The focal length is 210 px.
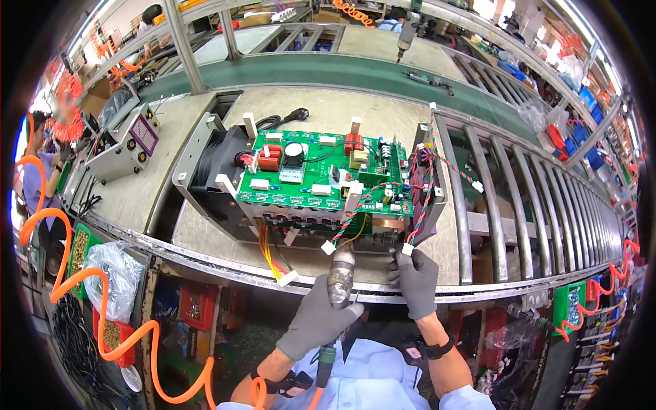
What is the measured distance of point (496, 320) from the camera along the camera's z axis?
643mm

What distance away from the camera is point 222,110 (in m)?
0.804

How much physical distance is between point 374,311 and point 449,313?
29.45 inches

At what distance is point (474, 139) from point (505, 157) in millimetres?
168

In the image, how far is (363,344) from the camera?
46.1 cm

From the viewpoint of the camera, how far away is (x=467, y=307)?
872mm

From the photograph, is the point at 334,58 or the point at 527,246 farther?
the point at 334,58

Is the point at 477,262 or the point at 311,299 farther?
the point at 477,262

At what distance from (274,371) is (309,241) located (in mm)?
249

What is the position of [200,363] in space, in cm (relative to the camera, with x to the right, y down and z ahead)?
(-56.0, 64.5, 56.4)

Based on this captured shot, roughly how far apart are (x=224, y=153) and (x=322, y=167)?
0.476 feet

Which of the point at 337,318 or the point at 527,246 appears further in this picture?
the point at 527,246

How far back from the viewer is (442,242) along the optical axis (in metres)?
0.440

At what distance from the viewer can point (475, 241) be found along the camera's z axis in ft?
3.163

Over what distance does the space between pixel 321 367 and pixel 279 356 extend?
0.070 meters

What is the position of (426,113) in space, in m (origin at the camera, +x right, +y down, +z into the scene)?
(0.320, -0.331, 0.625)

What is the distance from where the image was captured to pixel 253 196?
25.9 cm

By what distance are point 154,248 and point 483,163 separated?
1043 millimetres

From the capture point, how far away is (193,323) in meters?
0.592

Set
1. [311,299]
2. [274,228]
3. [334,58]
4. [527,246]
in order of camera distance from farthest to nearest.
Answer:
[334,58] → [527,246] → [274,228] → [311,299]

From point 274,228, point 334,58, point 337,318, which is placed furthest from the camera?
point 334,58

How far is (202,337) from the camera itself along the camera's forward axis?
2.040 feet

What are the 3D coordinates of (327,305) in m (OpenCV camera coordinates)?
(-0.010, 0.144, 0.292)
